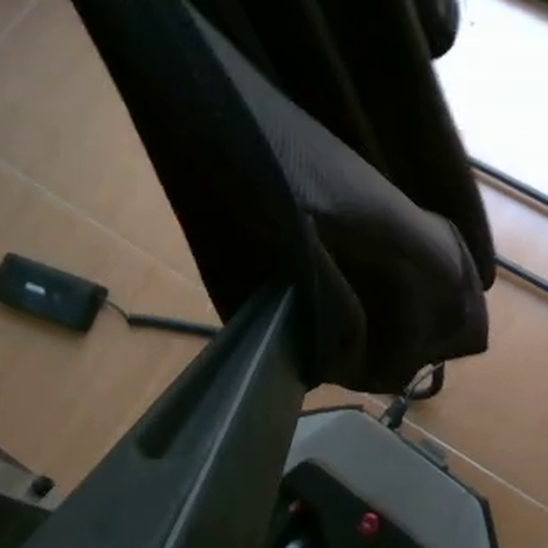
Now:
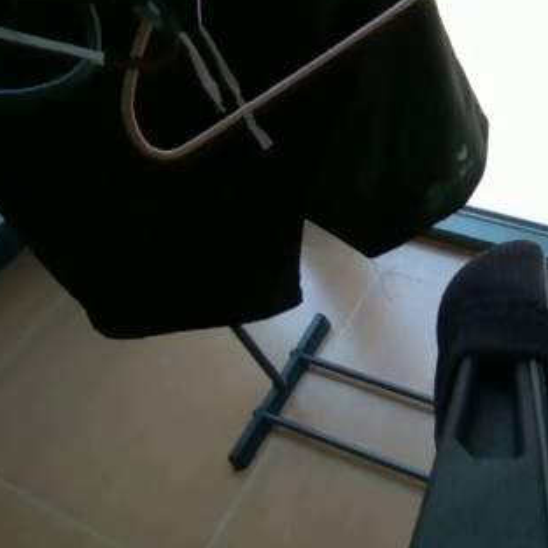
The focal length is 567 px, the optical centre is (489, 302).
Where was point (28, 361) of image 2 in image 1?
[29, 46]
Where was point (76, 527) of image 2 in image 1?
[102, 231]
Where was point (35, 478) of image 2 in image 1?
[55, 176]
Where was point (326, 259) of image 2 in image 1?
out of view
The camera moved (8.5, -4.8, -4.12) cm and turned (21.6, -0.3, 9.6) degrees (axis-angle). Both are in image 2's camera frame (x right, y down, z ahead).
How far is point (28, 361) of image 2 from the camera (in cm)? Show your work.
Match in image 1: (29, 46)
Lens distortion: too large to triangulate
Depth by eye ≈ 138.8 cm
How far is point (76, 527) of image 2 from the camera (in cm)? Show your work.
Match in image 1: (102, 231)
Lens distortion: too large to triangulate
Depth by eye ≈ 115.8 cm
